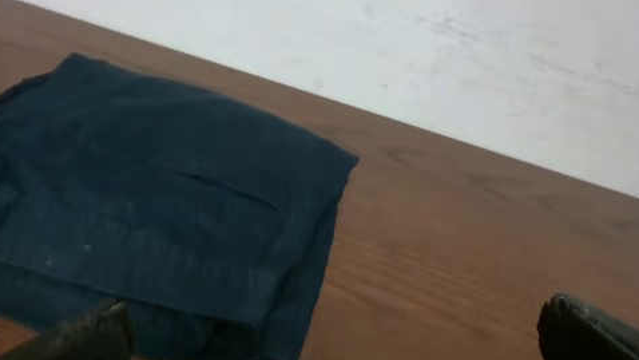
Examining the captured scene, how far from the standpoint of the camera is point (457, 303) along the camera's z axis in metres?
0.34

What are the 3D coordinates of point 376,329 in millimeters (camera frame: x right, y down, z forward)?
(40, 104, 303)

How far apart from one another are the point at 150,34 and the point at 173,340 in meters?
0.46

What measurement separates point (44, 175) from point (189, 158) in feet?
0.30

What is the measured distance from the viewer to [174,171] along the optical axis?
311mm

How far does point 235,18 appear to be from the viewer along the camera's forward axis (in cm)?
54.7

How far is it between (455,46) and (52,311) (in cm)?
48.8

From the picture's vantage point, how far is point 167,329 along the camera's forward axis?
244 mm

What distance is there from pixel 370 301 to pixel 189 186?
15.5cm

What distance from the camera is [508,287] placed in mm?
375

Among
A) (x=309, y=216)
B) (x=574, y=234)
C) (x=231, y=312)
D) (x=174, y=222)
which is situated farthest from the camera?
(x=574, y=234)

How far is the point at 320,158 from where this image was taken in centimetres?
37.9

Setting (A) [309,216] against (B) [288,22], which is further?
(B) [288,22]

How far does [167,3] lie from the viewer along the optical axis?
54.9cm

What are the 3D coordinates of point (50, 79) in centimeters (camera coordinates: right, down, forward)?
(-22.1, -8.2, 35.9)

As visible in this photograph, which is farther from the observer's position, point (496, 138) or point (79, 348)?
point (496, 138)

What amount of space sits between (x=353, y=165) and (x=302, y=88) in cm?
22.4

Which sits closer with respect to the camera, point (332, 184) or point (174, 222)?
point (174, 222)

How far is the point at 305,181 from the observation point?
35.2 centimetres

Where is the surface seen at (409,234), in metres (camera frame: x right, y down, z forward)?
(0.083, 0.050, 0.397)

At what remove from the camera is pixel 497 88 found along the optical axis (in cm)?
55.1

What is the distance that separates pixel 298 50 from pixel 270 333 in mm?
393

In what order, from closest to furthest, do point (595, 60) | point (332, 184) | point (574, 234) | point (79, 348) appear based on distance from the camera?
point (79, 348), point (332, 184), point (574, 234), point (595, 60)
